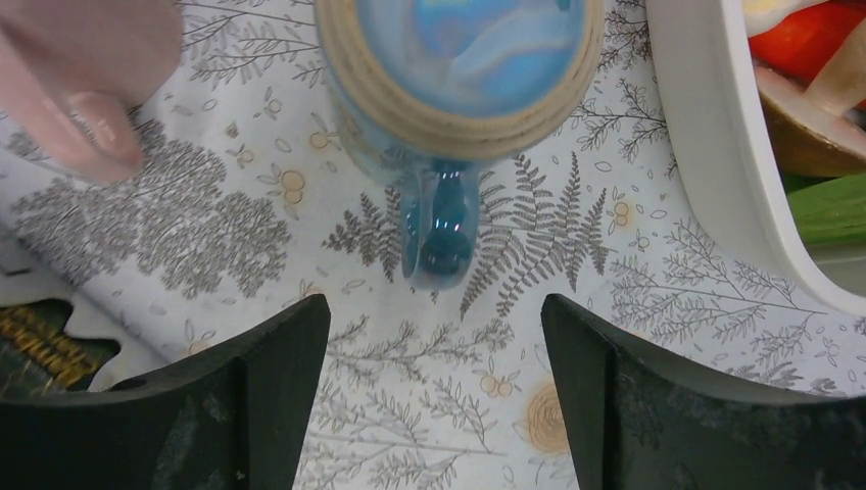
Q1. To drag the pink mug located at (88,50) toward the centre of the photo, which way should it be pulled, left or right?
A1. right

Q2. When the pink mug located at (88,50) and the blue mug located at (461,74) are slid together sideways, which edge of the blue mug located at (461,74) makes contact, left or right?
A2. left

